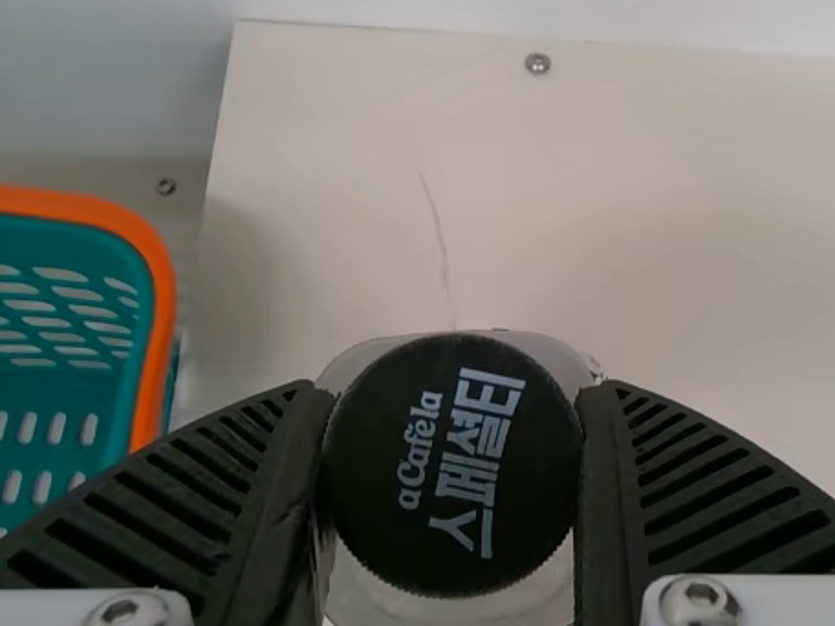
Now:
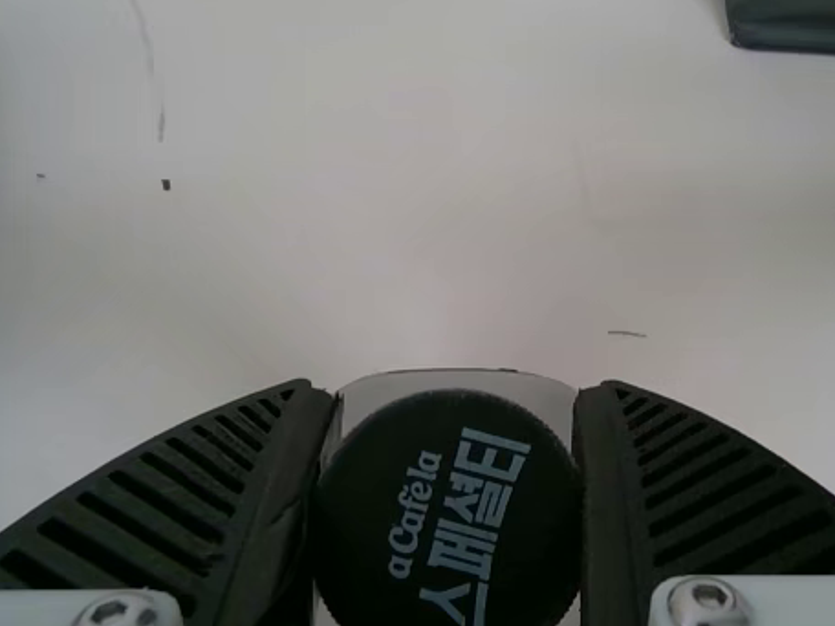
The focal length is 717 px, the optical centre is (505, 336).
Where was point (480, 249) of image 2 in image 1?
hidden
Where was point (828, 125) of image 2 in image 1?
out of view
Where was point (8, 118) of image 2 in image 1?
[300, 334]
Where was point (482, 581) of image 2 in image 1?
moved
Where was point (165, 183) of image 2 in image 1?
hidden
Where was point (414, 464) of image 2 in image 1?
moved
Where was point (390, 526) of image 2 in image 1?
moved
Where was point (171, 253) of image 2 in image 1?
hidden
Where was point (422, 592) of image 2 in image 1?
moved
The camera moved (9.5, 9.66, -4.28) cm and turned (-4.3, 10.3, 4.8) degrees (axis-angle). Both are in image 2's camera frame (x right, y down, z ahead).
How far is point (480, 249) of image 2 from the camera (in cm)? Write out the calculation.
In image 1: hidden, so can't triangulate
Depth by eye ≈ 40.2 cm
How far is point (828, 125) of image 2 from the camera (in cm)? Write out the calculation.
In image 1: out of view, so can't triangulate
Depth by eye ≈ 49.2 cm
